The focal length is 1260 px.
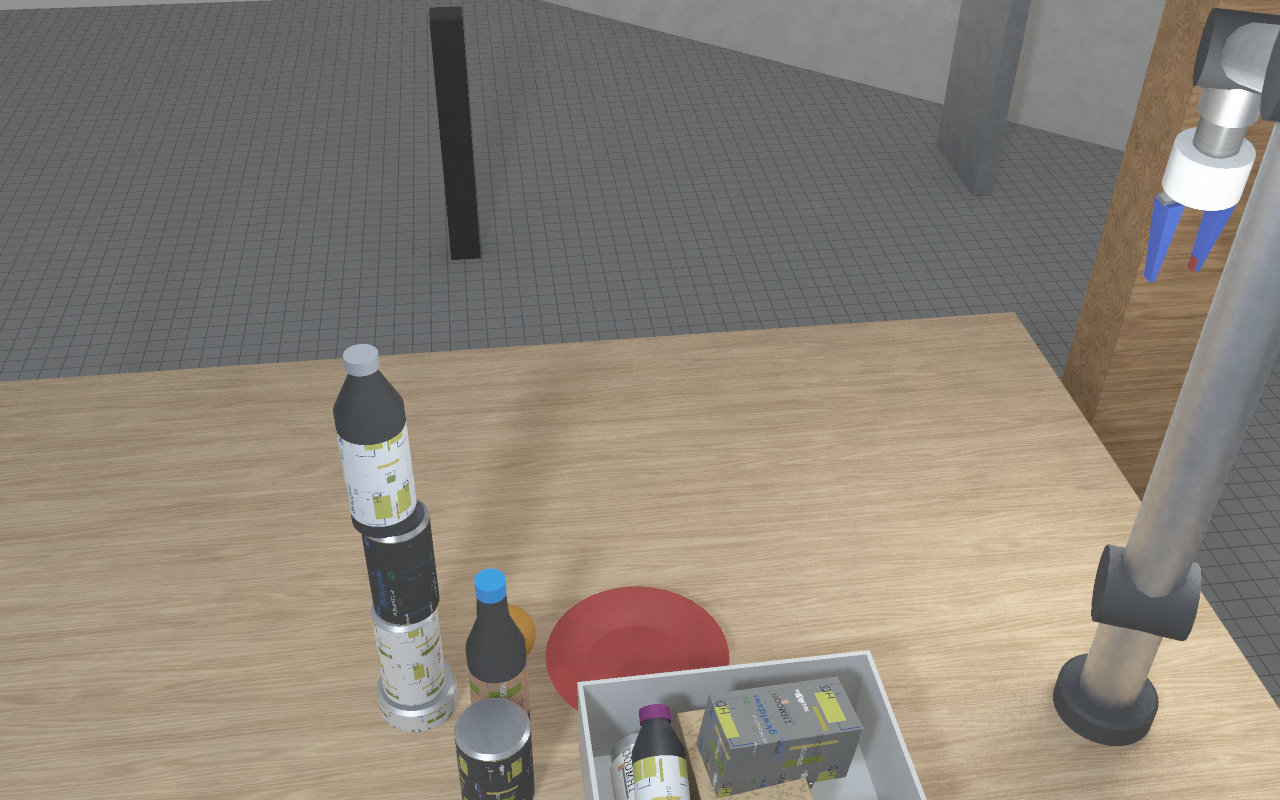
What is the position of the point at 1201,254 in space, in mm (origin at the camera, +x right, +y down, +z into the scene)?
(659, -171, 1476)

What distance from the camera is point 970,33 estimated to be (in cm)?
382.0

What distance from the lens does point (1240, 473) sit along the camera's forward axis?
2881 mm

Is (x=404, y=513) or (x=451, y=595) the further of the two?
(x=451, y=595)

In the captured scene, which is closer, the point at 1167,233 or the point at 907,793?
the point at 907,793

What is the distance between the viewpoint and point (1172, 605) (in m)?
1.22

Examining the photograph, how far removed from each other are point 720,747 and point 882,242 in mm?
2714

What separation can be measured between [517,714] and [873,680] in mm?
357

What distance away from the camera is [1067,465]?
1701 millimetres

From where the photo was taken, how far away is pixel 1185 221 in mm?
1934

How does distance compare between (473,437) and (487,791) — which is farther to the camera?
(473,437)

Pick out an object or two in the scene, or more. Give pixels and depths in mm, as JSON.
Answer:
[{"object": "bottle", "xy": [374, 447], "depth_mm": 1109}, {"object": "box", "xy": [778, 735], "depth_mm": 1147}]

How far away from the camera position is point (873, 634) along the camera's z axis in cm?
145.9

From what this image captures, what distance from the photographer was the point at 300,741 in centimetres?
133.0

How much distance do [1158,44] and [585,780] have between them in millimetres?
1380

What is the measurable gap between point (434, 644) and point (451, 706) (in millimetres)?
98

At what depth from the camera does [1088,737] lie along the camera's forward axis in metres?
1.34

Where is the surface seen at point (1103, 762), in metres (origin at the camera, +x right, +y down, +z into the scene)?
(0.488, 0.382, 1.323)
